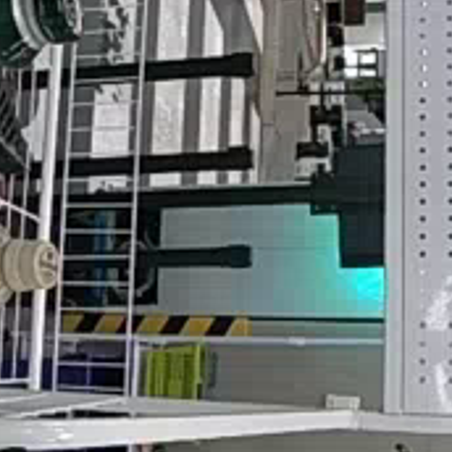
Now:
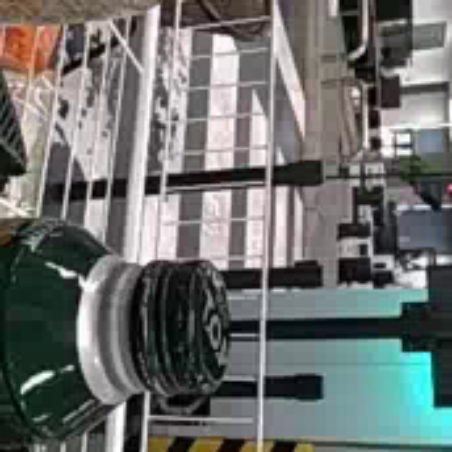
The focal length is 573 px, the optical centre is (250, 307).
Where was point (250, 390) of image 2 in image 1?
[188, 259]
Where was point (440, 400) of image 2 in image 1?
[346, 260]
